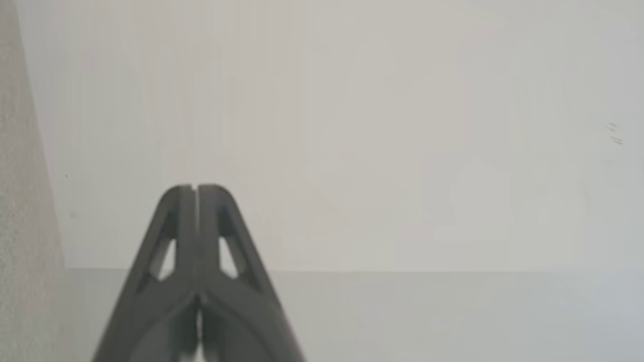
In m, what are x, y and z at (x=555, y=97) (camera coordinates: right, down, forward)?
(0.196, -0.072, 0.536)

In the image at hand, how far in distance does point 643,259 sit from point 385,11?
1.352ft

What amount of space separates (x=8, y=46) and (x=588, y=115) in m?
0.484

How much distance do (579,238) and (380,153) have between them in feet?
0.809

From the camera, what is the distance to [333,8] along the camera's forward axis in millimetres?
470

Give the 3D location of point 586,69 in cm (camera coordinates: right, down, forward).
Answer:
(21.7, -9.4, 52.4)

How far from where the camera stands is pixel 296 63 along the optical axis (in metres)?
0.492

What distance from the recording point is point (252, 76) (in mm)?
495

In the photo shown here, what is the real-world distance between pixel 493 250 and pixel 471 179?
0.350 ft

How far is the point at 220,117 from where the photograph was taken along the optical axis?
512 millimetres

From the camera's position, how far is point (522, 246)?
2.128 ft

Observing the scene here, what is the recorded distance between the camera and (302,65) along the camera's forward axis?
494 mm

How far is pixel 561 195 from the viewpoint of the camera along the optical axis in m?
0.610

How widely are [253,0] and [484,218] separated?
32.0 centimetres

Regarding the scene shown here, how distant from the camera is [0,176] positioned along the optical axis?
337 mm

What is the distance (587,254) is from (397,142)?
10.35 inches

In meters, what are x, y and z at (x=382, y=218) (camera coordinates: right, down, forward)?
(0.058, 0.037, 0.600)

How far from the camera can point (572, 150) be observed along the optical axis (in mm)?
577
